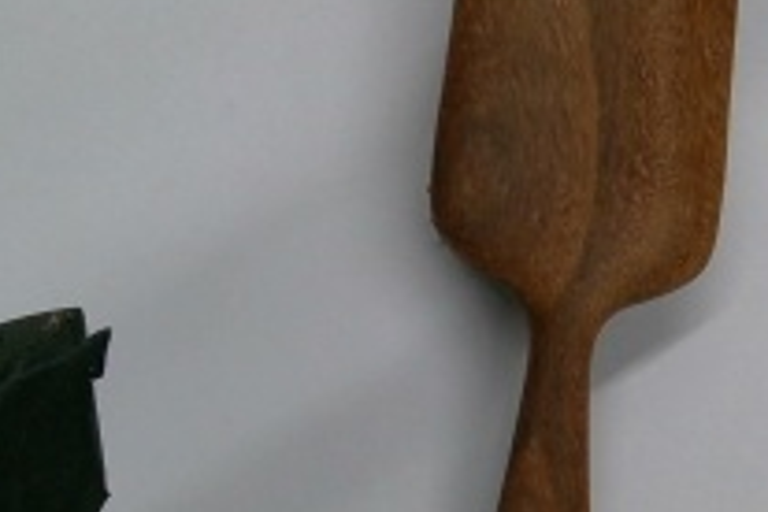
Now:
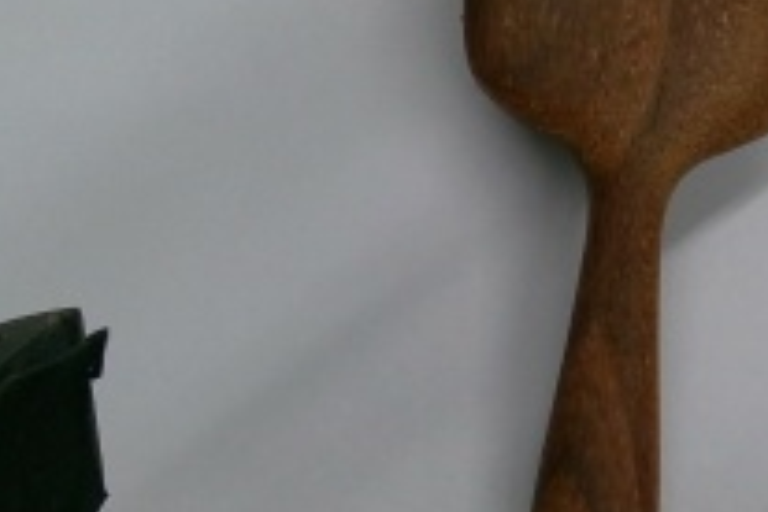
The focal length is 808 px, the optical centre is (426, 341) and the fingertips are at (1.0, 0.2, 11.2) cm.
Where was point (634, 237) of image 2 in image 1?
[568, 366]
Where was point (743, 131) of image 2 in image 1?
[655, 285]
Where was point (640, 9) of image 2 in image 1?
[571, 185]
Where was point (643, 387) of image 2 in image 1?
[577, 498]
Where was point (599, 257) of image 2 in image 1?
[538, 383]
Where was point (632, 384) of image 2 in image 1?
[566, 493]
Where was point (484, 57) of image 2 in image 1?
[446, 215]
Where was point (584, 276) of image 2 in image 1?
[524, 399]
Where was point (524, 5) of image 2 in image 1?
[480, 176]
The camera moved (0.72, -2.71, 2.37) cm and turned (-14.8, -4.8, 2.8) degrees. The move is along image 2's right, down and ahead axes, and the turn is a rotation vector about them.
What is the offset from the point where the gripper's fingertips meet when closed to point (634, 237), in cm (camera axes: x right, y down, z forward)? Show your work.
In image 1: (568, 366)
Lens distortion: small
Without the rotation = (568, 366) rotated by (14.8, 4.8, -2.8) degrees = (640, 143)
Disparity in y = 143 - 237 = -94 px
Pixels from centre = 143 - 341 = -198 px
Depth = (focal length × move down - pixels from centre × move ahead) / disparity = (808 × (-2.71) - (-198) × 2.37) / (-94) = (-2189.68 - (-469.26)) / (-94) = -1720.42 / (-94) = 18.3 cm
Right of the camera = (x - centre x) × depth / focal length = (634 - 426) × 18.3 / 808 = 4.7 cm
Down from the camera = (y - centre y) × depth / focal length = (237 - 341) × 18.3 / 808 = -2.4 cm
Offset = (right, down, depth) - fingertips = (4.7, -2.4, 18.3) - (1.0, 0.2, 11.2) = (3.7, -2.6, 7.1) cm
Would closing now pinch that exact spot? no
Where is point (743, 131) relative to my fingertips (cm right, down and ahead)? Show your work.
In image 1: (655, 285)
Lens distortion: small
Without the rotation = (655, 285) rotated by (14.8, 4.8, -2.8) degrees = (737, 47)
Disparity in y = 47 - 131 = -84 px
Pixels from centre = 47 - 341 = -294 px
Depth = (focal length × move down - pixels from centre × move ahead) / disparity = (808 × (-2.71) - (-294) × 2.37) / (-84) = (-2189.68 - (-696.78)) / (-84) = -1492.9 / (-84) = 17.8 cm
Right of the camera = (x - centre x) × depth / focal length = (743 - 426) × 17.8 / 808 = 7.0 cm
Down from the camera = (y - centre y) × depth / focal length = (131 - 341) × 17.8 / 808 = -4.6 cm
Offset = (right, down, depth) - fingertips = (7.0, -4.6, 17.8) - (1.0, 0.2, 11.2) = (6.0, -4.8, 6.6) cm
Would closing now pinch that exact spot? no
